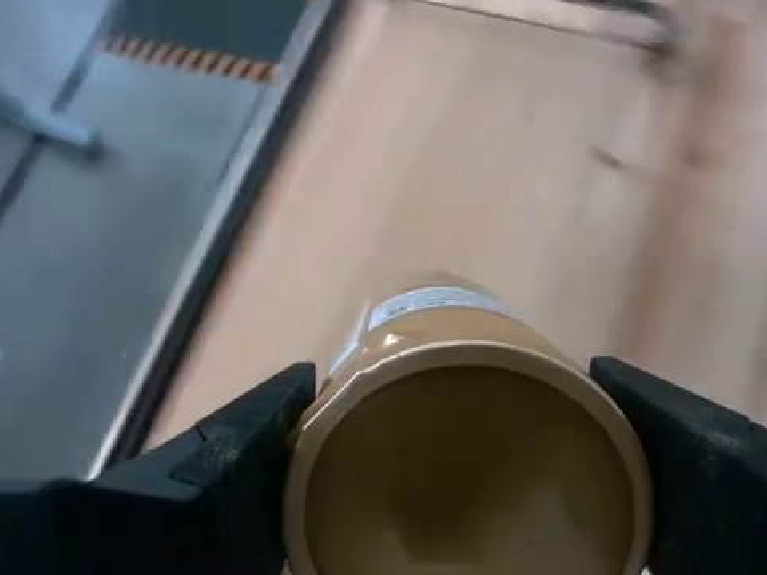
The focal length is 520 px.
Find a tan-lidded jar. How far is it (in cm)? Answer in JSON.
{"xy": [468, 471], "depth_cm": 8.1}
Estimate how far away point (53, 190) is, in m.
1.682
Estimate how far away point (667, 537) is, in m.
0.080
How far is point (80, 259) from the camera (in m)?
1.578
